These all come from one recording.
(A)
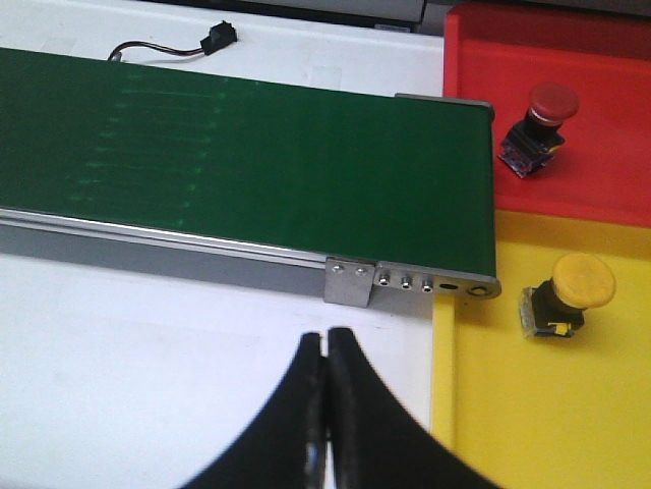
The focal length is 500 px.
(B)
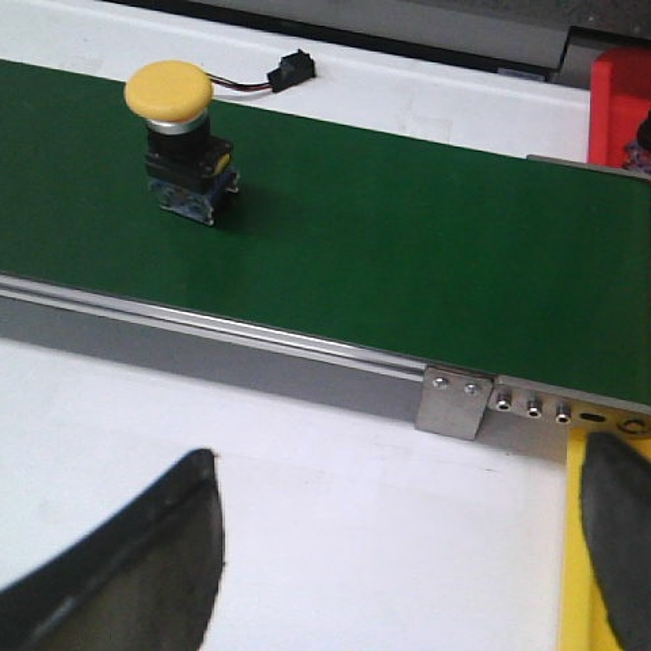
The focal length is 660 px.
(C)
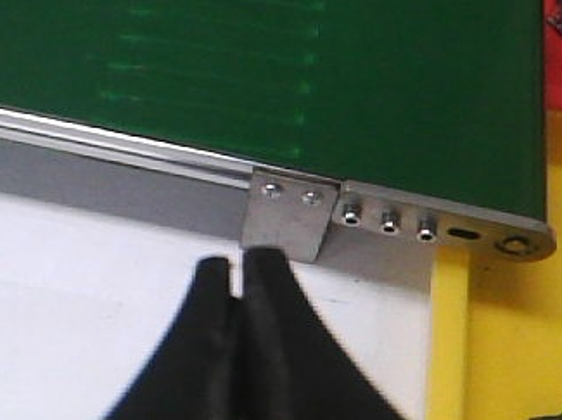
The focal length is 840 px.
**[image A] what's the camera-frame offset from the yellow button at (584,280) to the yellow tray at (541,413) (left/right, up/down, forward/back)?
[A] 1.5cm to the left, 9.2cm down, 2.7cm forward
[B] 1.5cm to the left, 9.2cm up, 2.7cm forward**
[A]

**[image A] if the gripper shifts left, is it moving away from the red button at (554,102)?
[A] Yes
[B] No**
[A]

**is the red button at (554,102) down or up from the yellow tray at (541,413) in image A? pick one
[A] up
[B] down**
[A]

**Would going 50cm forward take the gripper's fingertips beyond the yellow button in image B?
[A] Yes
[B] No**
[A]

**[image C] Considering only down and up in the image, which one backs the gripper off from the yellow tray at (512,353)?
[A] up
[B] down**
[A]

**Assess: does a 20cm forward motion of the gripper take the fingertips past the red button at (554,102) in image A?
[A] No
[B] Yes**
[A]

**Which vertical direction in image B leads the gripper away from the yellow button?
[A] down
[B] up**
[A]

